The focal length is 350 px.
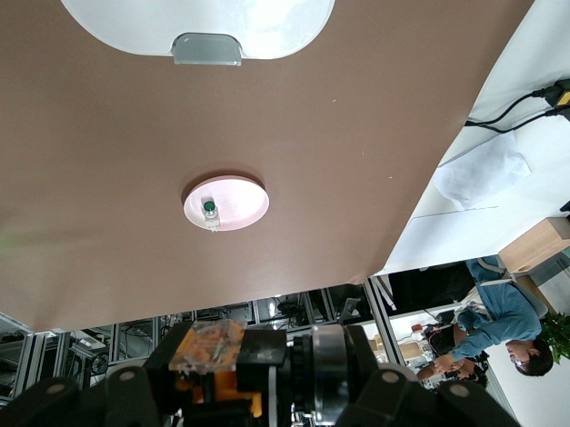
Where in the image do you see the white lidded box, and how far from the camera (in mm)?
(197, 18), 312 mm

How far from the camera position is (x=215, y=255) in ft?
3.141

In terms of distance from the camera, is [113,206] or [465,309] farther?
[465,309]

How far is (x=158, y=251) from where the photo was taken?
0.888m

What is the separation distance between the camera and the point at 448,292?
2120mm

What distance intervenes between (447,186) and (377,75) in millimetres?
438

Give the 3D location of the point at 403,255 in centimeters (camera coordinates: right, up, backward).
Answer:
(40.7, -14.6, -120.6)

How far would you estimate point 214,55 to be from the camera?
0.338 meters

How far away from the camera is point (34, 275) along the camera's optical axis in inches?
34.35

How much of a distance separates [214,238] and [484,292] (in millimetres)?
1866

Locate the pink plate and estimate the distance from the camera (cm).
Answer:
(240, 202), 77.4 cm

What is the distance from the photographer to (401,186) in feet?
2.812

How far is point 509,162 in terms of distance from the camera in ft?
2.824

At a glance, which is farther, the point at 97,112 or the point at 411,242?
the point at 411,242

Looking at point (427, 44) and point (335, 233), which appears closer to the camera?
point (427, 44)

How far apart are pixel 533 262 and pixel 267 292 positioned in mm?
972

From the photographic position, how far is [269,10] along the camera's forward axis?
31.8 cm

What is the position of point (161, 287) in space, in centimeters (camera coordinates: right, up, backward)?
(-36.8, -22.0, -104.7)

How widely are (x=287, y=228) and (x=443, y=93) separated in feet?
1.544
